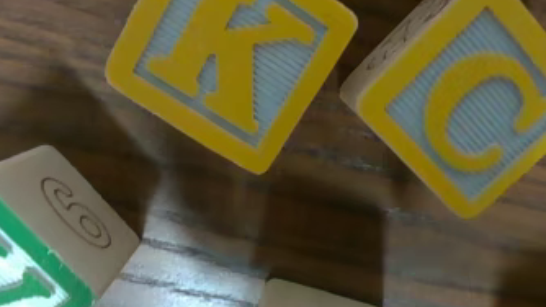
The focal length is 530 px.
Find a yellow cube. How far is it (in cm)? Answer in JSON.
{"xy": [468, 90], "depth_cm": 8.5}
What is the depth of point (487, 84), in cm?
8.5
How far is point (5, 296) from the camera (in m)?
0.092
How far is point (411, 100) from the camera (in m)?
0.085
